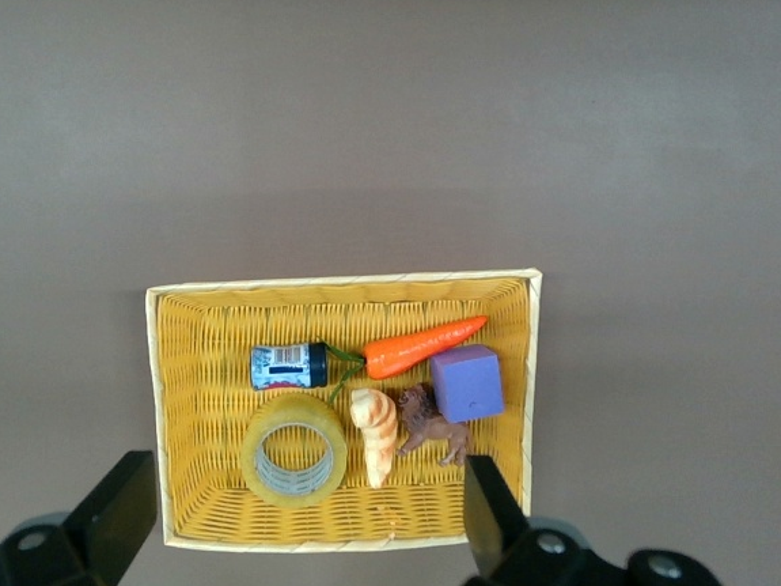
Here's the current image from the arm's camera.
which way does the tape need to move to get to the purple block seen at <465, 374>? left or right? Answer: right
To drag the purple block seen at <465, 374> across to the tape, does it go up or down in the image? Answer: down
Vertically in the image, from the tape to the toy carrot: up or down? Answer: up
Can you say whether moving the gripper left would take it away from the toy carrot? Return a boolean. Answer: true
